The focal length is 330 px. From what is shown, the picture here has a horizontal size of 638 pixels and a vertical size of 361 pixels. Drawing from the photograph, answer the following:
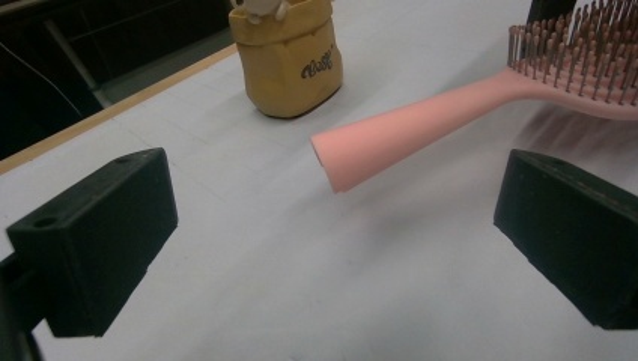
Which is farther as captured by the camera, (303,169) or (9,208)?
(9,208)

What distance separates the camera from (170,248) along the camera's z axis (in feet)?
0.605

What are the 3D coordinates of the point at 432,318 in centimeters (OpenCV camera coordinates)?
(4.4, 5.4, 12.7)

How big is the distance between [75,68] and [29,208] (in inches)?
54.83

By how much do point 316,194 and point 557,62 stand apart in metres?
0.138

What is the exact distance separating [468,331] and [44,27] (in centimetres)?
165.9

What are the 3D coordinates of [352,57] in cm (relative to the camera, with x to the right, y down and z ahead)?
(3.3, -12.4, 32.7)

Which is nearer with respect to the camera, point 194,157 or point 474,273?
point 474,273

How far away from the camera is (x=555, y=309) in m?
0.121

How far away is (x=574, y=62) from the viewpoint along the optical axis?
15.1cm

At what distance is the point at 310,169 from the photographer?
21.1 cm

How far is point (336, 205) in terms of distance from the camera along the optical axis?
7.19 inches

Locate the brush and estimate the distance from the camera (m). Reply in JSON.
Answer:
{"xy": [420, 128], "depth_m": 0.143}

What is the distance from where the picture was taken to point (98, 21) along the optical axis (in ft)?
4.421

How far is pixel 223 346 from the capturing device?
13.6 centimetres

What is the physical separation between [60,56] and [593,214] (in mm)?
1686

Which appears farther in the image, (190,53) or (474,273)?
(190,53)

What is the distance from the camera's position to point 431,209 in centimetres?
16.7
